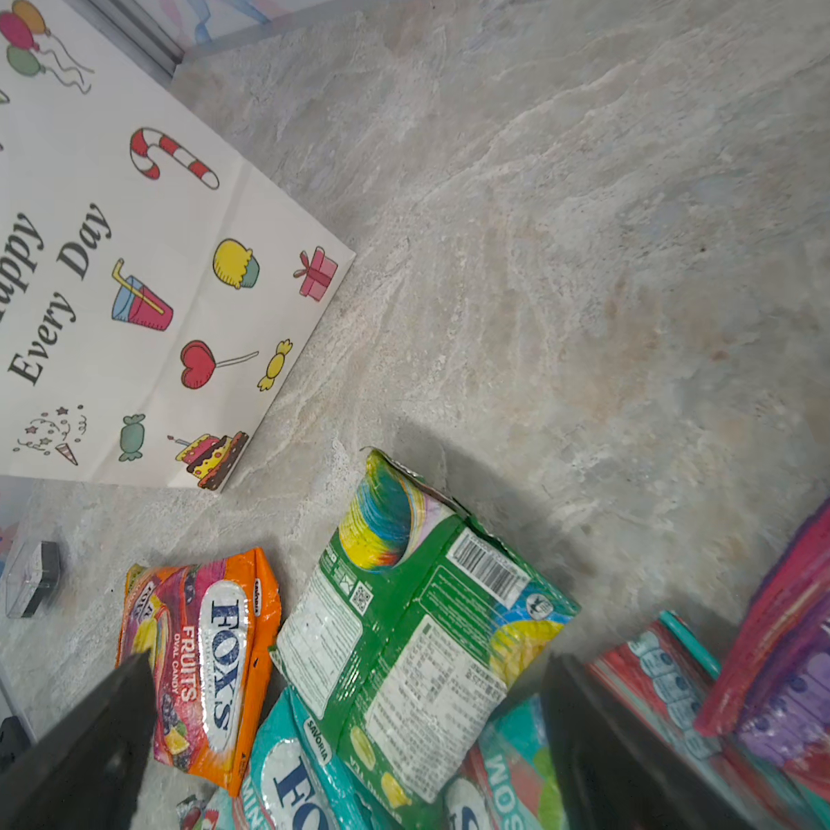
Query: Sweeping a sheet leftward across the whole view, which ends up covered first: the orange packet seen at (199, 612) or the green packet seen at (425, 615)?
Result: the green packet
Query: If someone pokes the left side of the green packet seen at (425, 615) from the camera's perspective, does it slide closer or farther with respect to the orange packet seen at (199, 612)?
Result: farther
